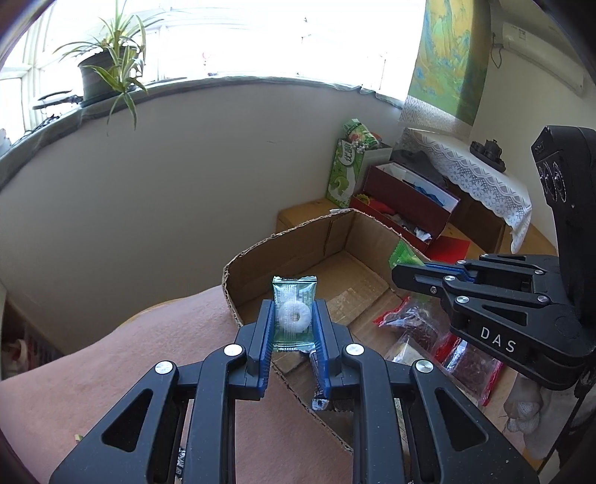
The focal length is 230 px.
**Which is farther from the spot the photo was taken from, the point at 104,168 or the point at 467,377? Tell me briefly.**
I think the point at 104,168.

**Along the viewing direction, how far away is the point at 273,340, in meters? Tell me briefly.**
Maybe 0.101 meters.

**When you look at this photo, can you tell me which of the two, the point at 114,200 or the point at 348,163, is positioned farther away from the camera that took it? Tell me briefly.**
The point at 348,163, I'd say.

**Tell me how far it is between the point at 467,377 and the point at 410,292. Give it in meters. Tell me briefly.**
roughly 0.113 meters

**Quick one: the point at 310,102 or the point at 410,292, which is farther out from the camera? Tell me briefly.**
The point at 310,102 is further.

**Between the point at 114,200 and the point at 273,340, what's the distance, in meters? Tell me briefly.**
About 0.512 meters.

